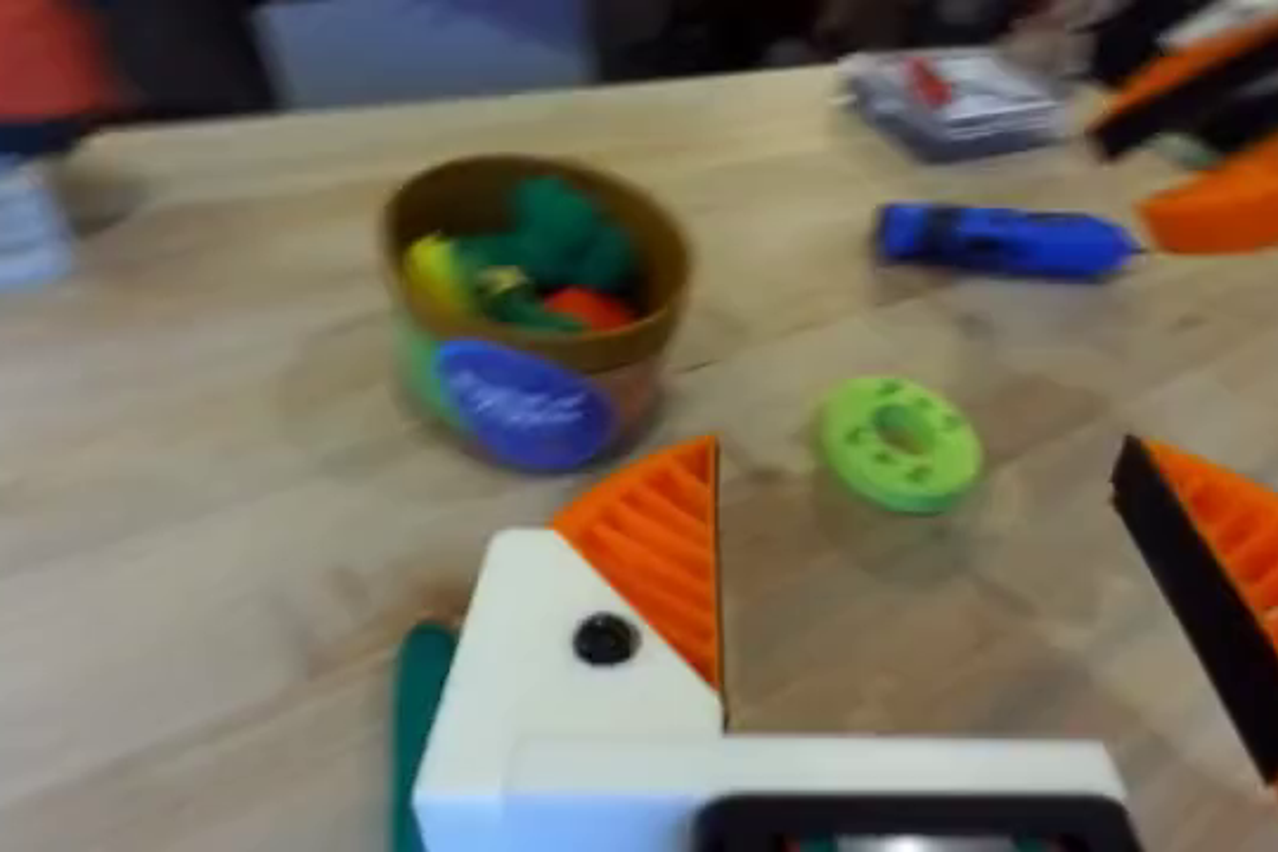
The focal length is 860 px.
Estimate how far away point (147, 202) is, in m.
0.487
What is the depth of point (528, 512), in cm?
39.8
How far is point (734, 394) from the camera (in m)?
0.486
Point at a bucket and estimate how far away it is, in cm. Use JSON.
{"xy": [543, 394], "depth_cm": 36.3}
